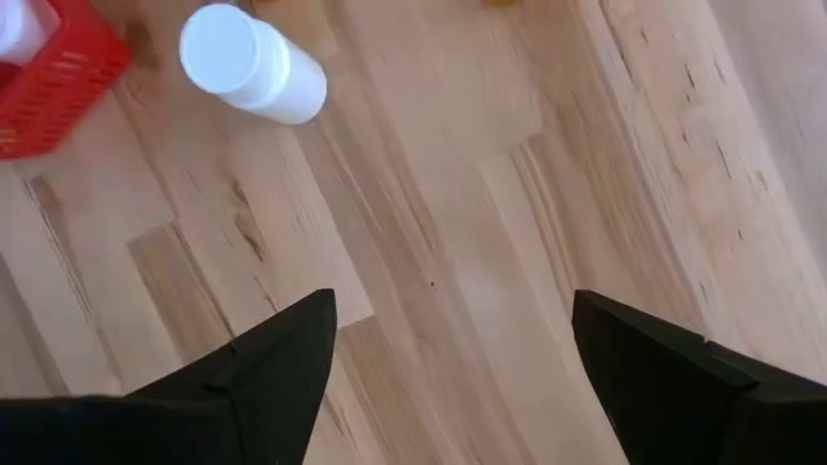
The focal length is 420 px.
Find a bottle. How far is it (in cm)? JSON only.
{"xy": [246, 63], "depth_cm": 16.7}
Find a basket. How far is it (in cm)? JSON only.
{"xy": [49, 89], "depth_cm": 21.7}
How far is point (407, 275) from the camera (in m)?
0.24
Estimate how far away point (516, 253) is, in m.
0.23
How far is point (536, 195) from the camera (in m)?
0.22
